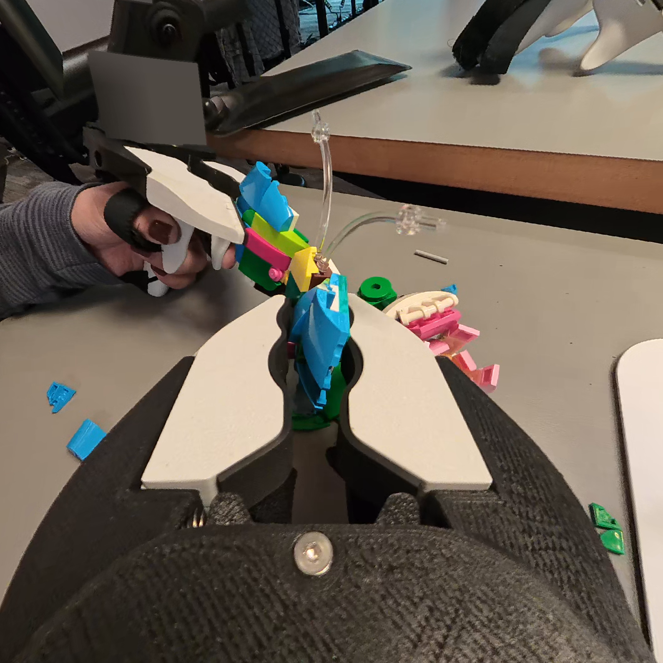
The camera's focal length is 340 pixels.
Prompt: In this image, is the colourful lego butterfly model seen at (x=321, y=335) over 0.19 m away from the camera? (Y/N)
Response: N.

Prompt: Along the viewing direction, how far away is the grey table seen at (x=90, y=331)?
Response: 0.246 m.

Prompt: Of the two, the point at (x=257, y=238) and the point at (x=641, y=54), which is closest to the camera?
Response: The point at (x=257, y=238).

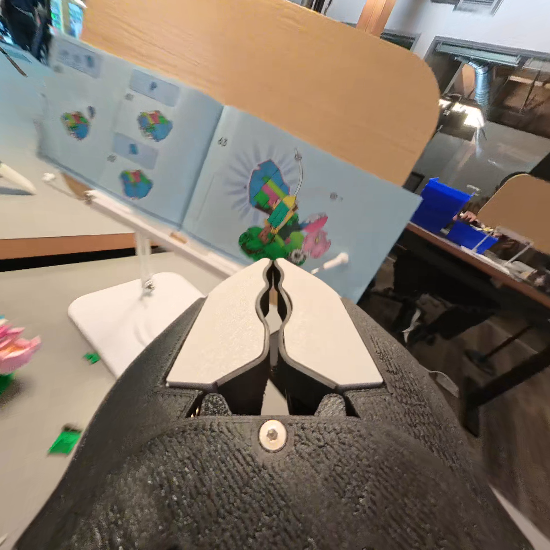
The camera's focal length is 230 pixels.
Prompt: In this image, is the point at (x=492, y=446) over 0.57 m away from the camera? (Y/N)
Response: Y.

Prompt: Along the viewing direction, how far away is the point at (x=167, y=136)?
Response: 0.217 m.

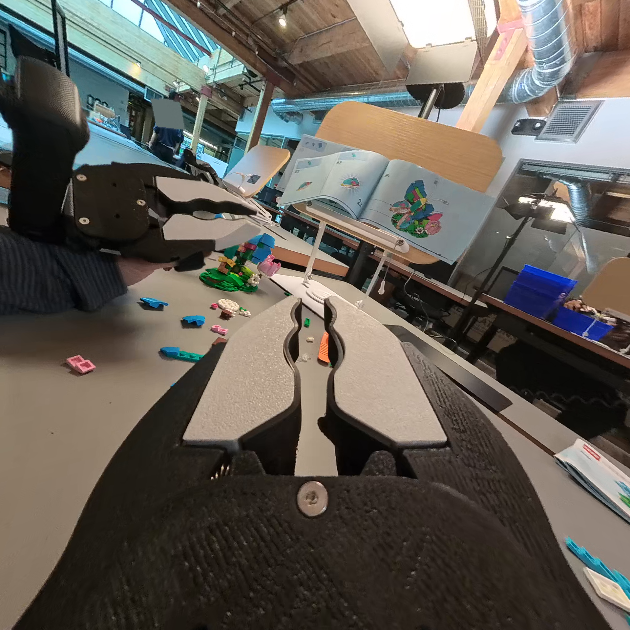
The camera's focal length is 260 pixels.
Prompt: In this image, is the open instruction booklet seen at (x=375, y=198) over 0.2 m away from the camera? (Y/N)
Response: Y.

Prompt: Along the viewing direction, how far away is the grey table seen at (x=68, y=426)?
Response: 0.147 m.

